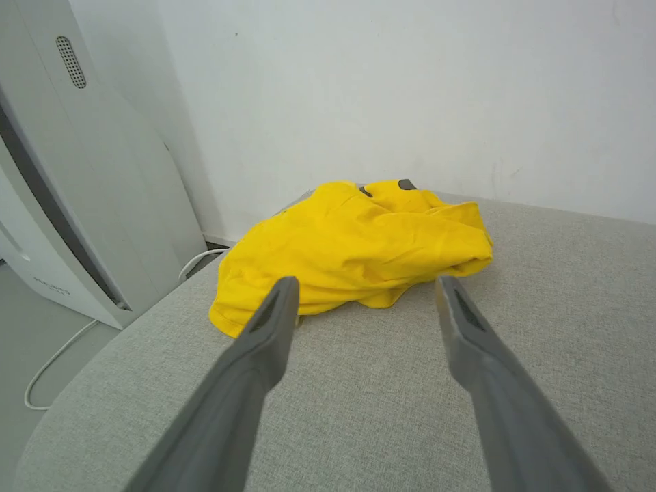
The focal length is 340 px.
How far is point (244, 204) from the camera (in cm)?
94.3
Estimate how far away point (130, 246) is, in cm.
77.8
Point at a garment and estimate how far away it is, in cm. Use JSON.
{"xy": [367, 240], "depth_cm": 26.0}
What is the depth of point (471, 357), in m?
0.08
